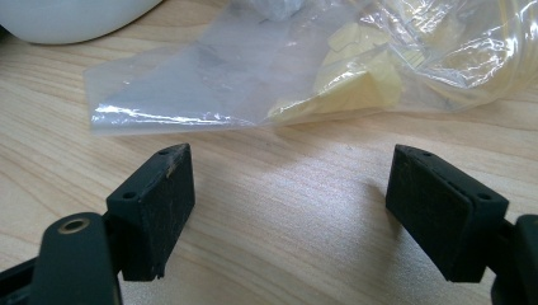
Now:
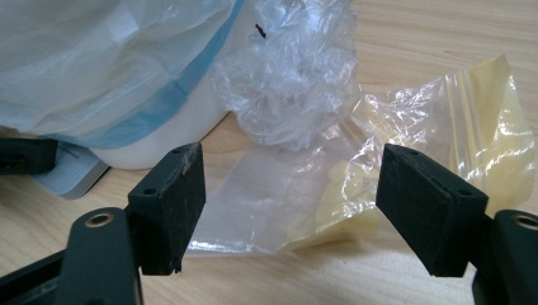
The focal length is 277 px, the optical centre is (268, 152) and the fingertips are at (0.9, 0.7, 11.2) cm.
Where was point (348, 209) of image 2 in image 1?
[359, 69]
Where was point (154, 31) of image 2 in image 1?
out of view
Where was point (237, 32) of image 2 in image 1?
out of view
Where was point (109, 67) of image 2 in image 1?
out of view
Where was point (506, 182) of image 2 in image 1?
out of view
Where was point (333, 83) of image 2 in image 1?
out of view
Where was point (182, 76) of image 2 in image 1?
out of view
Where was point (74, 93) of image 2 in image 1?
out of view
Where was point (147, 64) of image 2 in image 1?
out of view
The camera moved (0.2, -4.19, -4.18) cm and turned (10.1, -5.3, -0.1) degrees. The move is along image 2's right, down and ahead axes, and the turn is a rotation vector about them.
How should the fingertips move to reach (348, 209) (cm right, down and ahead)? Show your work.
Match in image 1: (359, 69)
Lens distortion: small
Without the rotation = (359, 69) rotated by (-10.1, 5.3, 0.1) degrees = (385, 118)
Parallax in y = 118 - 209 = -91 px
Pixels from centre = 118 - 152 = -34 px
Depth = (focal length * move down - pixels from centre * move ahead) / parallax = (277 * (-4.19) - (-34) * (-4.18)) / (-91) = (-1160.63 - 142.12) / (-91) = -1302.75 / (-91) = 14.3 cm
Right of the camera = (x - centre x) * depth / focal length = (348 - 268) * 14.3 / 277 = 4.1 cm
Down from the camera = (y - centre y) * depth / focal length = (209 - 152) * 14.3 / 277 = 2.9 cm
From the fingertips = (right, down, depth) - fingertips = (4.1, 2.9, 14.3) - (0.9, 0.7, 11.2) = (3.2, 2.2, 3.1) cm
Between the fingers? no
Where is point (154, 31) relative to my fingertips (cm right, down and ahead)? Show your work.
Match in image 1: out of view, so can't triangulate
Depth by eye ~ 12.0 cm
Right of the camera = (x - centre x) * depth / focal length = (154 - 268) * 12.0 / 277 = -4.9 cm
Down from the camera = (y - centre y) * depth / focal length = (31 - 152) * 12.0 / 277 = -5.2 cm
From the fingertips = (right, down, depth) - fingertips = (-4.9, -5.2, 12.0) - (0.9, 0.7, 11.2) = (-5.8, -5.9, 0.8) cm
Between the fingers? no
